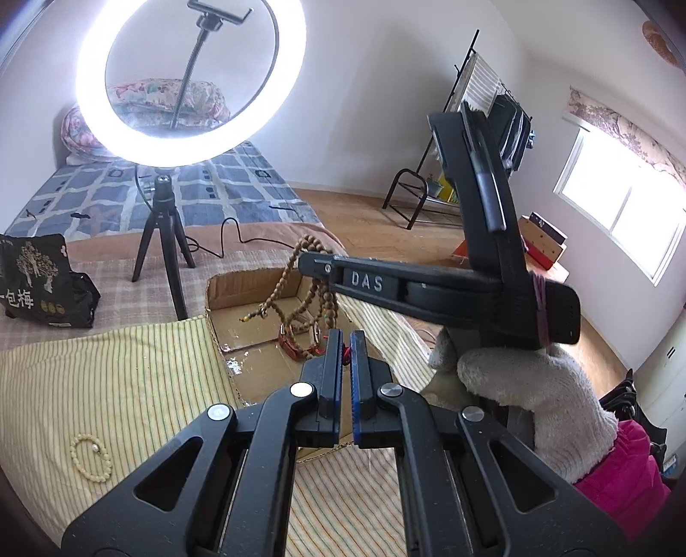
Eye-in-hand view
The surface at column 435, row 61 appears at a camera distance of 155.6 cm.
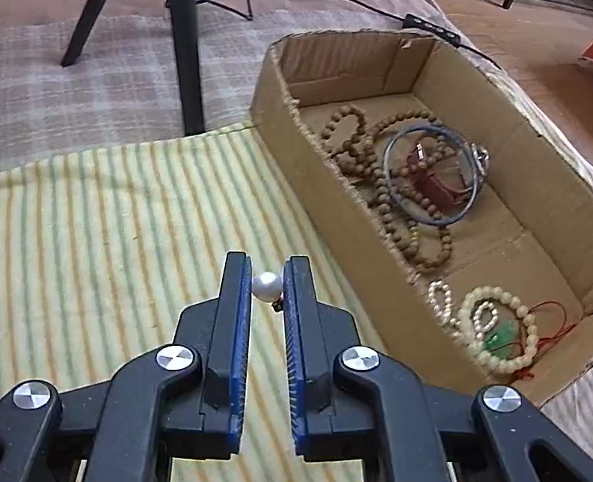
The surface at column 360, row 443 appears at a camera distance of 7.4 cm.
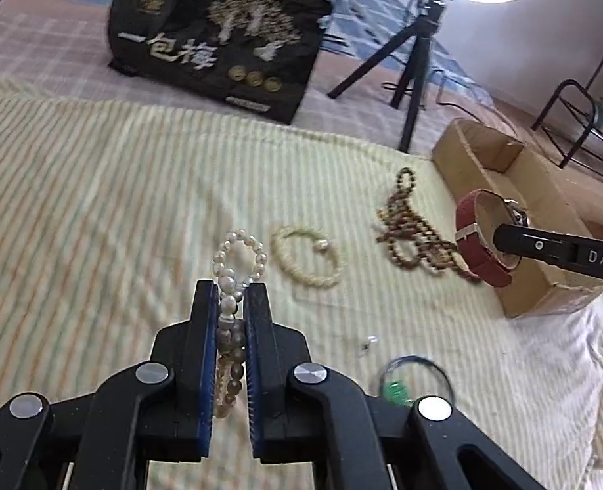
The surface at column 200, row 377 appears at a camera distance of 8.1 cm.
